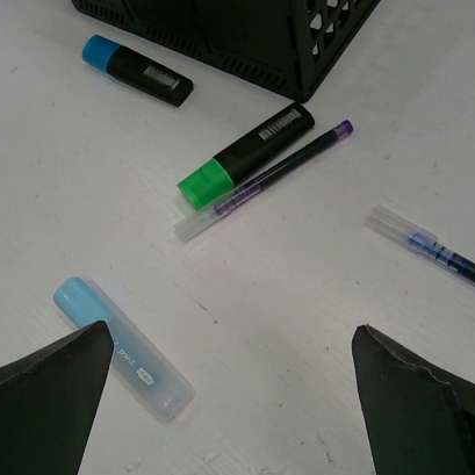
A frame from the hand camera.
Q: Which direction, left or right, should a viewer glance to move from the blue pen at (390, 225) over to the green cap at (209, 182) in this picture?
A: left
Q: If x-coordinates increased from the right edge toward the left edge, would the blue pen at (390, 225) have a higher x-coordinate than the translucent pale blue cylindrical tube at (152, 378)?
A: no
